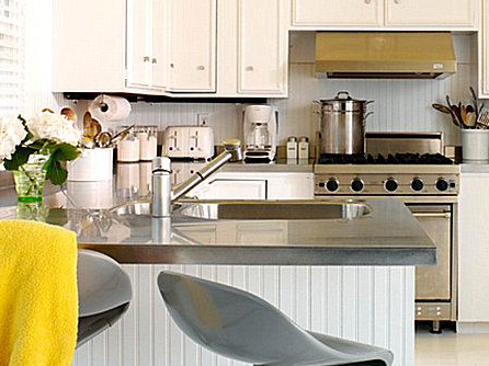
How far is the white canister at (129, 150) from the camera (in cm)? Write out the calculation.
Endpoints: (130, 133), (130, 163)
Real span ~ 16.4 cm
Apparent span = 163 - 133 = 30 px
Focal length ~ 860 px
Depth = focal length * real span / apparent span = 860 * 16.4 / 30 = 470.1 cm
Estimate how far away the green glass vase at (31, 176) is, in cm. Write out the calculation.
Endpoints: (33, 154), (25, 204)
Real span ~ 13.9 cm
Apparent span = sqrt((33 - 25)**2 + (204 - 154)**2) = 51 px
Depth = focal length * real span / apparent span = 860 * 13.9 / 51 = 234.4 cm
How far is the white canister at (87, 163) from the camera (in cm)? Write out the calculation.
Endpoints: (68, 165), (113, 165)
Real span ~ 19.8 cm
Apparent span = 113 - 68 = 45 px
Depth = focal length * real span / apparent span = 860 * 19.8 / 45 = 378.4 cm
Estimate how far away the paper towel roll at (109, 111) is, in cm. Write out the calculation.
Endpoints: (88, 109), (131, 109)
Real span ~ 21.6 cm
Apparent span = 131 - 88 = 43 px
Depth = focal length * real span / apparent span = 860 * 21.6 / 43 = 432.0 cm
